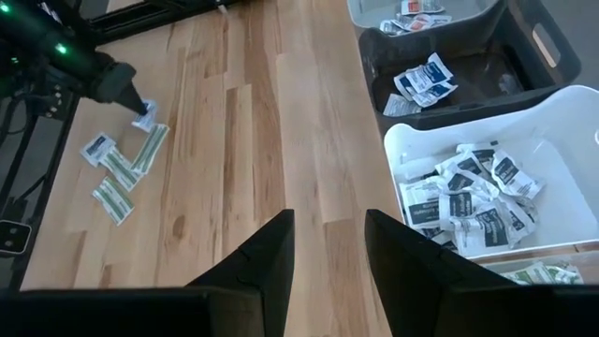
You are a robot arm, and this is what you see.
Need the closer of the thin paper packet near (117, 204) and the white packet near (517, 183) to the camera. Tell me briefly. It looks like the white packet is nearer.
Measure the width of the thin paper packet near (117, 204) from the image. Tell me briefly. Approximately 0.036 metres.
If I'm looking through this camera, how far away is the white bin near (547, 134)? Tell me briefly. Its depth is about 0.324 metres.
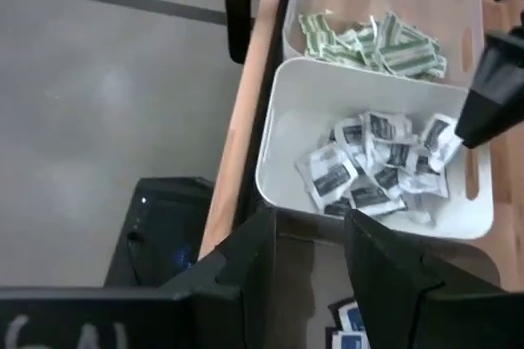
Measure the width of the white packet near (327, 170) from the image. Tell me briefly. Approximately 0.050 metres.
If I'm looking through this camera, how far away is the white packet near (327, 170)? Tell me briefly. Its depth is about 0.323 metres.
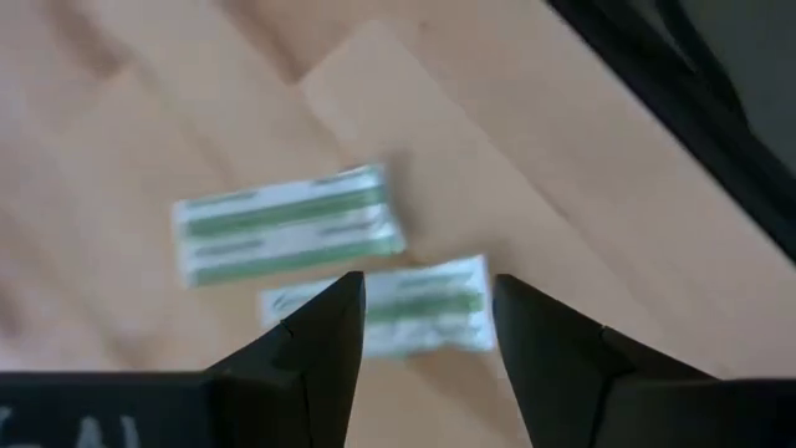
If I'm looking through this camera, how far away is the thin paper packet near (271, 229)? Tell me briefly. Its depth is about 0.164 metres.
